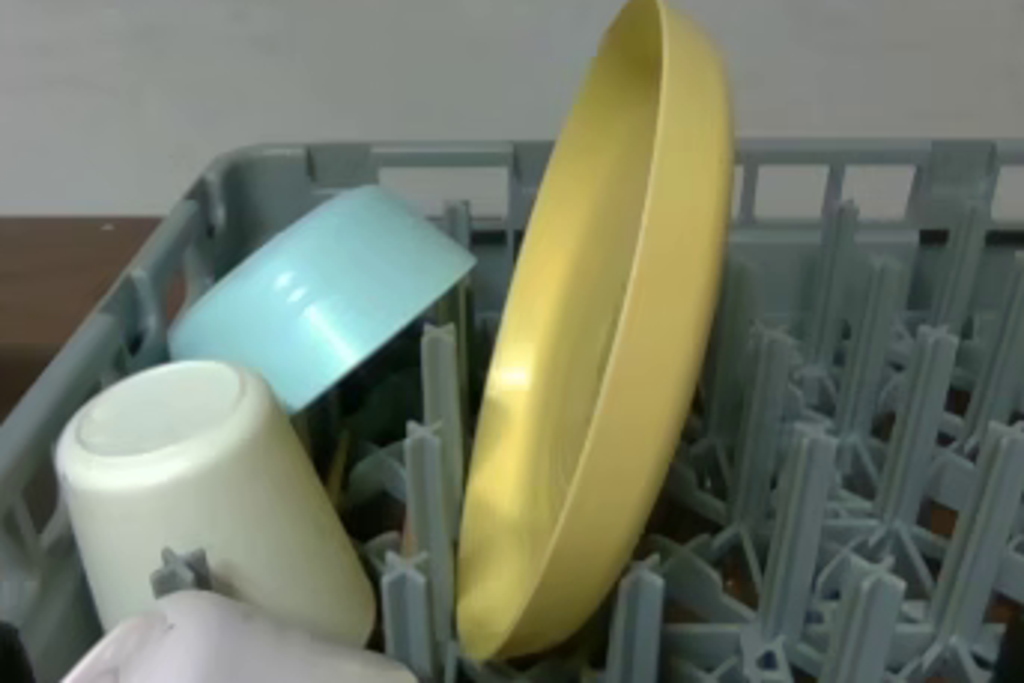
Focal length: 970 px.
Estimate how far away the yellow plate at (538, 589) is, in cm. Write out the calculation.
Actual size ≈ 14.9 cm
Edge pixels: (524, 651), (682, 17)
Size in pixels = √((682 - 524)² + (651 - 17)²) = 653 px
Depth = focal length × actual size / size in pixels = 970 × 14.9 / 653 = 22.1 cm
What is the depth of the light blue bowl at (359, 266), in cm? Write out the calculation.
Actual size ≈ 5.1 cm
Edge pixels: (269, 242), (365, 360)
Size in pixels = √((365 - 269)² + (360 - 242)²) = 152 px
Depth = focal length × actual size / size in pixels = 970 × 5.1 / 152 = 32.5 cm
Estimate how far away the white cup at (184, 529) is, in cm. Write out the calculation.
Actual size ≈ 6.2 cm
Edge pixels: (85, 563), (320, 484)
Size in pixels = √((320 - 85)² + (563 - 484)²) = 248 px
Depth = focal length × actual size / size in pixels = 970 × 6.2 / 248 = 24.2 cm
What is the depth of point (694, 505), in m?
0.361
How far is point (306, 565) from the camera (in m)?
0.259
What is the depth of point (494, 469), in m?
0.336
